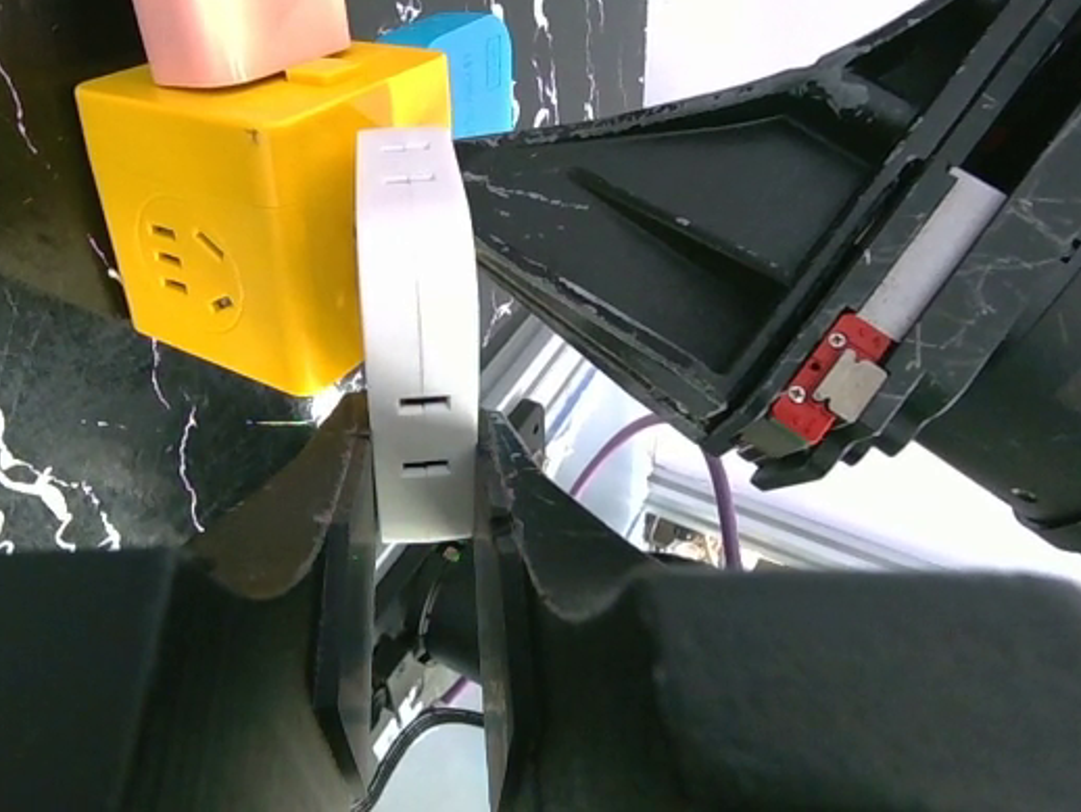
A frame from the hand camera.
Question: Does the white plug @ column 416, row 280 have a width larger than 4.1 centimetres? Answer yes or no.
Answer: no

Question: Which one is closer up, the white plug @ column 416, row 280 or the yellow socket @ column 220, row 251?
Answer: the white plug

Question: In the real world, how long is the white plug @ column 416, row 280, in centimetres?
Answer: about 7.1 centimetres

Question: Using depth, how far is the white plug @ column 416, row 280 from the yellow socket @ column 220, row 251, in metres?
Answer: about 0.059 metres

